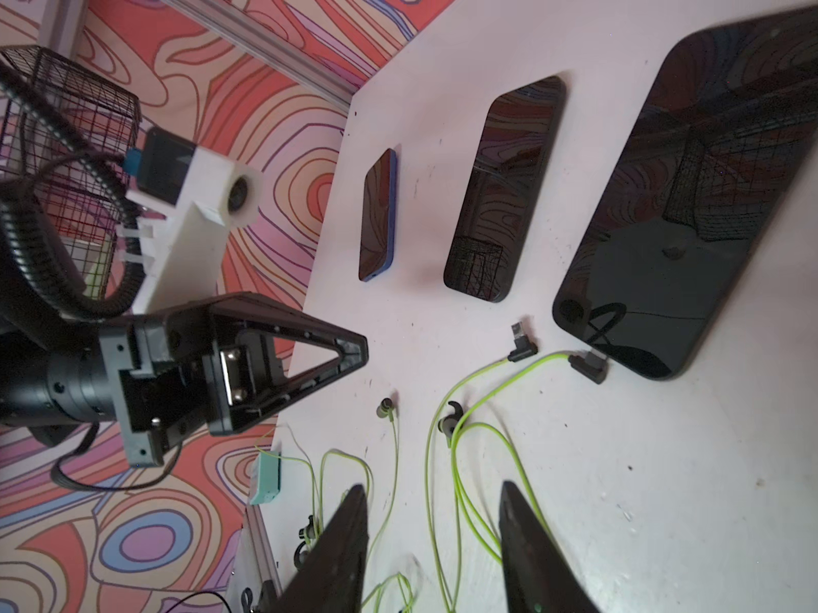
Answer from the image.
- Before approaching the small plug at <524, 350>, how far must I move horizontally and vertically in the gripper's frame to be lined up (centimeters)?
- 5.5 cm right, then 3.2 cm down
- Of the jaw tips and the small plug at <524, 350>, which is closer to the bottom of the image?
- the jaw tips
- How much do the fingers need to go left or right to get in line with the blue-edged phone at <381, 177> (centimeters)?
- 7.1 cm left
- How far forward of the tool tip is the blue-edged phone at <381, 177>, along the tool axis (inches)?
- 15.4 in
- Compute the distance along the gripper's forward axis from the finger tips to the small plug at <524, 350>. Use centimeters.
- 12.0 cm
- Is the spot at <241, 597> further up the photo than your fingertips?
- no
